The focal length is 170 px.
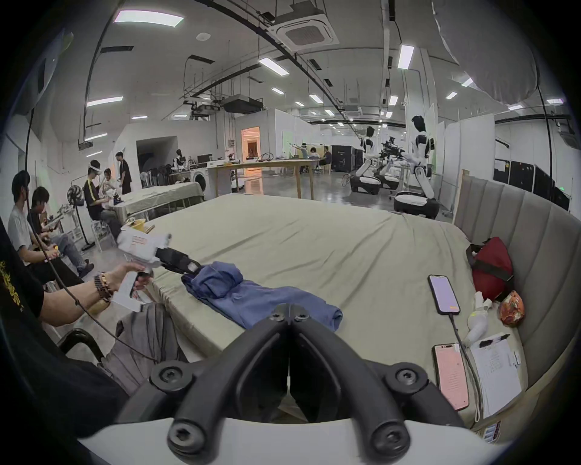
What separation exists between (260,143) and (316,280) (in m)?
8.031

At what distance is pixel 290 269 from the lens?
516mm

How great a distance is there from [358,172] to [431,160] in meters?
1.695

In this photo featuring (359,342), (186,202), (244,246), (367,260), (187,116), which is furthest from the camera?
(187,116)

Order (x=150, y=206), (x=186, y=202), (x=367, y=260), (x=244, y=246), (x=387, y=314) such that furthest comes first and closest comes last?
1. (x=186, y=202)
2. (x=150, y=206)
3. (x=244, y=246)
4. (x=367, y=260)
5. (x=387, y=314)

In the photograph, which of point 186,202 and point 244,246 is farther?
point 186,202

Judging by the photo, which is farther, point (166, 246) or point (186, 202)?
point (186, 202)

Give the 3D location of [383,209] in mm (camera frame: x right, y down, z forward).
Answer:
(1566, -395, 2619)

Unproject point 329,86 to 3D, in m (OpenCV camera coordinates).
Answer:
(2.114, -7.900, 6.939)

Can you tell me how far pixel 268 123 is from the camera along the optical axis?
653.9cm

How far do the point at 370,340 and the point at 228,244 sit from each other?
596mm

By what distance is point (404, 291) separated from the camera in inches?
15.42

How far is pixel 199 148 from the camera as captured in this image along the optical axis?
258.39 inches

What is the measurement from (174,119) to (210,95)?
1895mm

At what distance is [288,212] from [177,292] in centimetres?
76.0

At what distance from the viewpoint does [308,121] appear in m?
7.837

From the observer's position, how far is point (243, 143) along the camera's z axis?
740.8 cm

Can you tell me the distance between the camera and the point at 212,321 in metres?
0.332

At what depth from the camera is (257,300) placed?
0.360 m

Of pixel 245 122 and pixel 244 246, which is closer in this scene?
pixel 244 246

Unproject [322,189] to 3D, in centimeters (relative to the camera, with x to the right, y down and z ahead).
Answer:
(79.0, -106.2, 413.7)

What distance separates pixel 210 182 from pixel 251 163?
0.987 meters

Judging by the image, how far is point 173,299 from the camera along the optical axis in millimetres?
377
